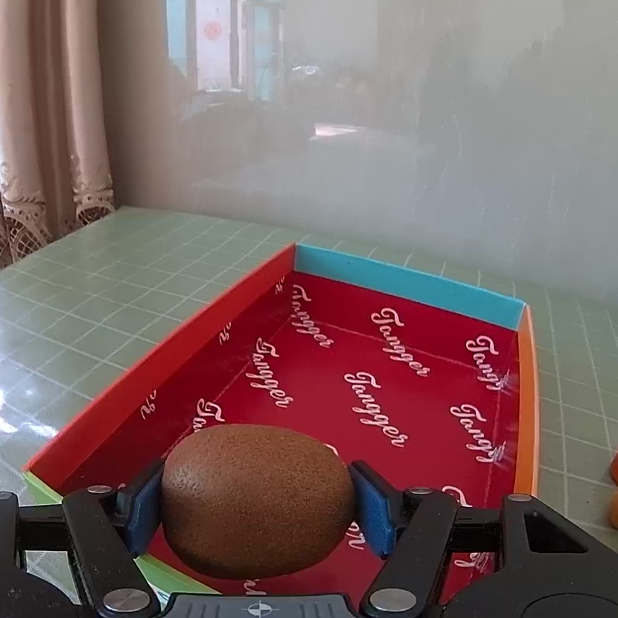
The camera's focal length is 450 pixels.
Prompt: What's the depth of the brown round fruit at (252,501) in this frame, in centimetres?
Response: 11.3 cm

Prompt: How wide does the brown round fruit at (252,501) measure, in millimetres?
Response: 54 mm

